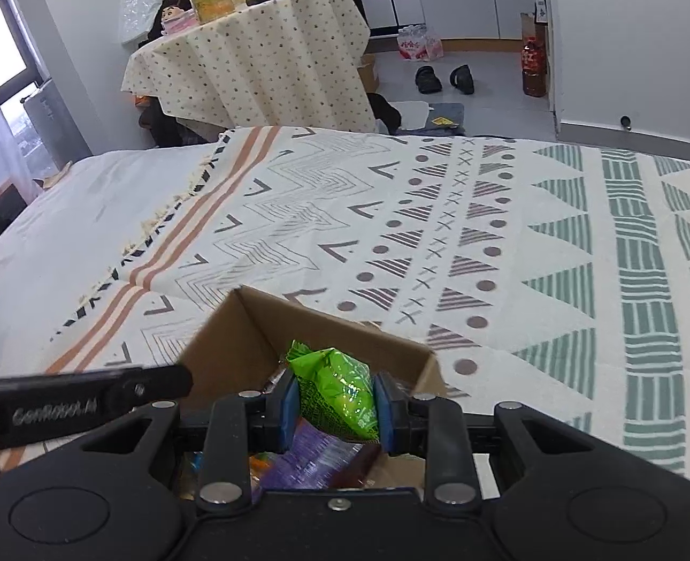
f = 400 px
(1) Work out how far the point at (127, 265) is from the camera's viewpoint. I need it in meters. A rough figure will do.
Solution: 0.54 meters
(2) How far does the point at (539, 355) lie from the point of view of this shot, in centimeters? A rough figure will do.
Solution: 29 centimeters
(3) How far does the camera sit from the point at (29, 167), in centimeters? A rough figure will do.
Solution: 198 centimeters
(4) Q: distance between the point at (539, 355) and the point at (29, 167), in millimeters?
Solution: 2947 millimeters
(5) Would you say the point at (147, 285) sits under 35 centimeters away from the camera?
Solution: No
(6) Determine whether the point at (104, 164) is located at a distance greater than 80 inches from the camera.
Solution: No
